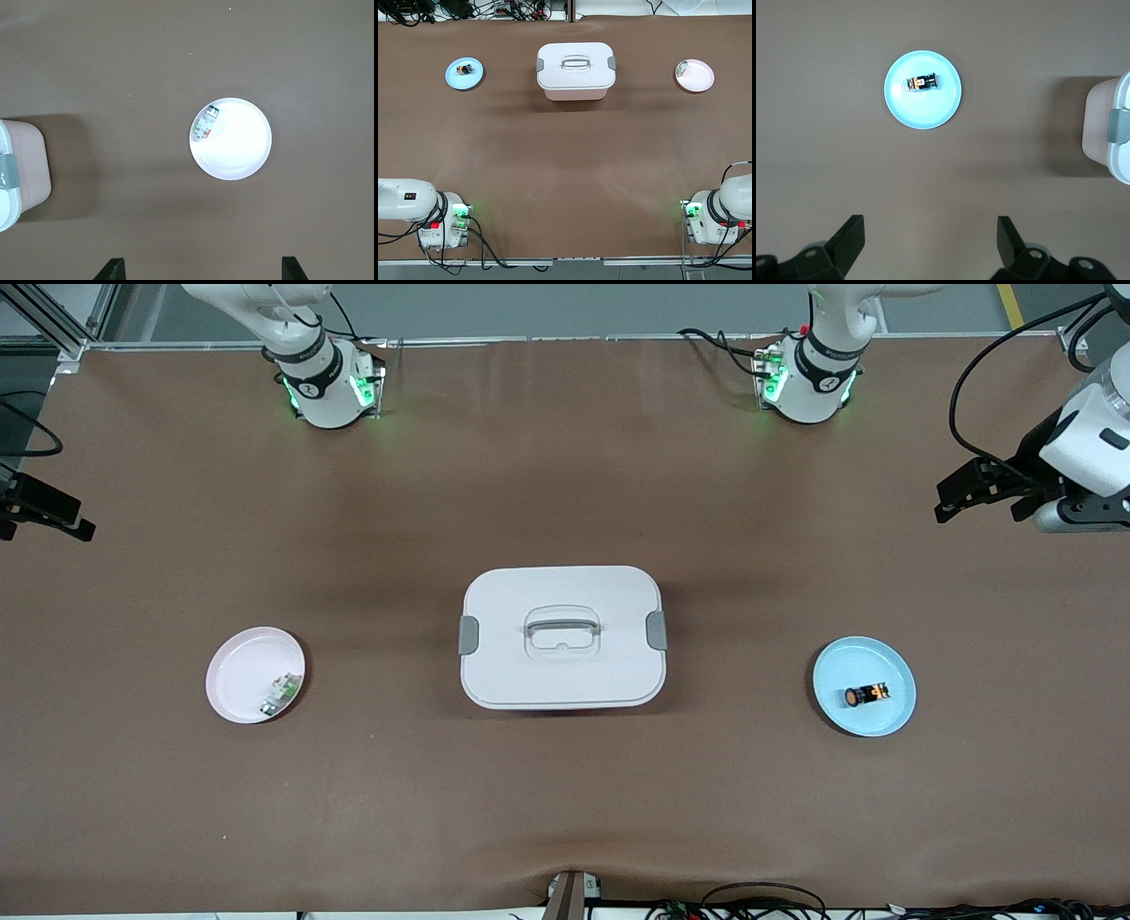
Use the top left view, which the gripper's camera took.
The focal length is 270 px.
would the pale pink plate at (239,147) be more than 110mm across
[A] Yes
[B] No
A
